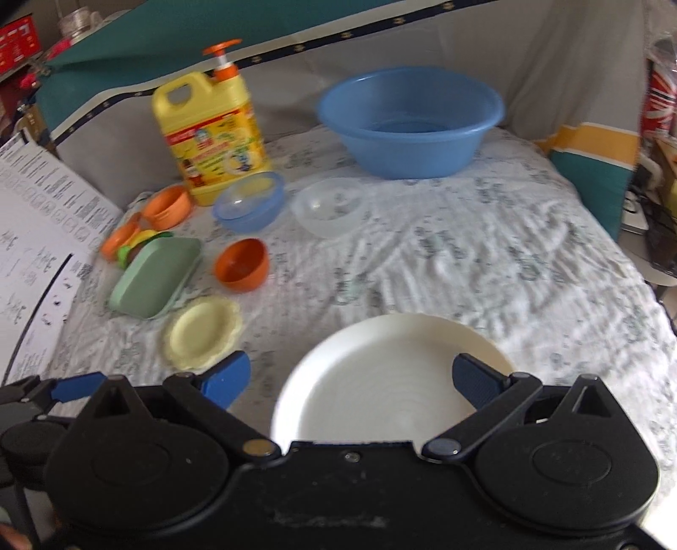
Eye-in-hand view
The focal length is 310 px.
Straight-line distance, the large blue plastic basin at x=411, y=123 to the patterned cloth at x=487, y=262: 34.7 centimetres.
Of the patterned cloth at x=487, y=262 and the surface at x=476, y=209, the one with the larger depth is the surface at x=476, y=209.
The z-distance from the camera to the large blue plastic basin at x=411, y=123 is 52.1 centimetres.
The surface at x=534, y=367 is at a depth of 22.1 centimetres.
The surface at x=188, y=422 lies at roughly 6.6 centimetres from the camera.
The surface at x=271, y=479 is at a depth of 4.7 centimetres.
The range from the camera to the surface at x=442, y=389 is 22.9 centimetres.
